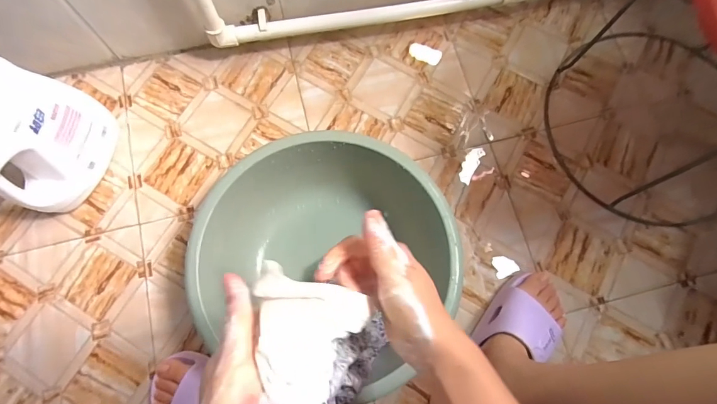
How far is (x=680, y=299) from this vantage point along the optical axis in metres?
0.596

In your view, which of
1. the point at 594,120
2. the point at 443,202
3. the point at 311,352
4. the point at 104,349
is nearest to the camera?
the point at 311,352

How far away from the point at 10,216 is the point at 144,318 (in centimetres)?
27.5

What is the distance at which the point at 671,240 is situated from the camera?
61.4 centimetres

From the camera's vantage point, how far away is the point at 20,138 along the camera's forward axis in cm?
47.3

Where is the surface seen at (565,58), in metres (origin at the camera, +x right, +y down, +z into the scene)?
(0.373, -0.258, 0.694)

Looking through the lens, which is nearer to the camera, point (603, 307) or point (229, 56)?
point (603, 307)

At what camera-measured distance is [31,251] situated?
0.596m

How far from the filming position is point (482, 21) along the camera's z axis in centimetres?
71.9

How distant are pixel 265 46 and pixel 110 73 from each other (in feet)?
0.889

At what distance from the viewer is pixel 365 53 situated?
27.48 inches

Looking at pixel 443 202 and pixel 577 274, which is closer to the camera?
pixel 443 202

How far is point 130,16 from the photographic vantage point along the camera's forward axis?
23.59 inches

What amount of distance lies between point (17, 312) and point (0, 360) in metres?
0.069

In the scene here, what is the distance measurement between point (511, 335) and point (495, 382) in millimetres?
268

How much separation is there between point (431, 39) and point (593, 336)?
56.1 centimetres

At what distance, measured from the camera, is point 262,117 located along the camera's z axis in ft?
2.175

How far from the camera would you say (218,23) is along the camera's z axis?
2.005 ft

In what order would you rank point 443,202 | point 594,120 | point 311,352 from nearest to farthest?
point 311,352 → point 443,202 → point 594,120

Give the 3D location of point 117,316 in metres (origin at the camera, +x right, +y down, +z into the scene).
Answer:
(-0.361, 0.171, 0.576)

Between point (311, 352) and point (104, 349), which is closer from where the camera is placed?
point (311, 352)

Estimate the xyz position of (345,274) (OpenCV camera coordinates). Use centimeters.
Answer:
(-1.1, 6.1, 32.1)

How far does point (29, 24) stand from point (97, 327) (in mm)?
467
